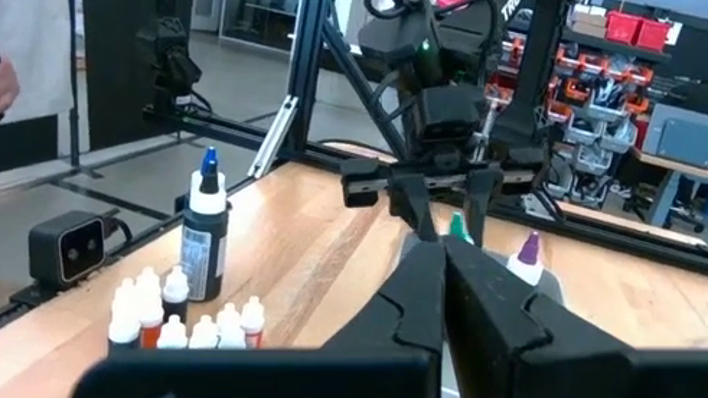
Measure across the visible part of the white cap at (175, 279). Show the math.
Real size ≈ 2.7 cm
Endpoints: (175, 266), (175, 302)
Size in pixels = 302 − 266 = 36 px
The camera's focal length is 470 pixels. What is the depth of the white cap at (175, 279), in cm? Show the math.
Depth = focal length × real size / size in pixels = 470 × 2.7 / 36 = 35.2 cm
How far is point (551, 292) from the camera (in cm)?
39.1
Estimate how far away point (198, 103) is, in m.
0.838
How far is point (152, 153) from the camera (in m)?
2.928
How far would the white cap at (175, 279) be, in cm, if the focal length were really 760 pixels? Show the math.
Depth = focal length × real size / size in pixels = 760 × 2.7 / 36 = 57.0 cm
